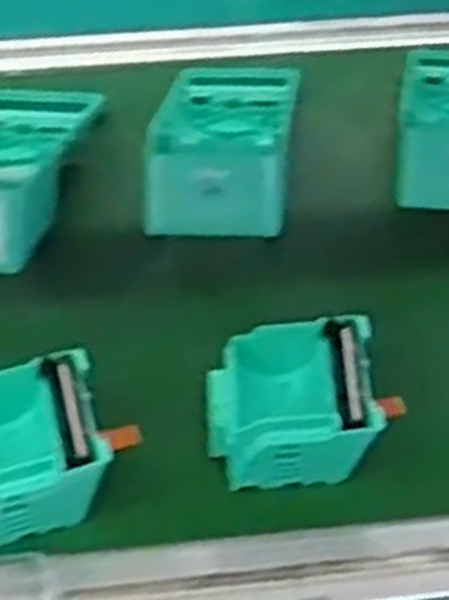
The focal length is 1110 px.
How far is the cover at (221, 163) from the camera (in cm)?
71.3
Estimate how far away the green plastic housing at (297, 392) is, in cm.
54.0
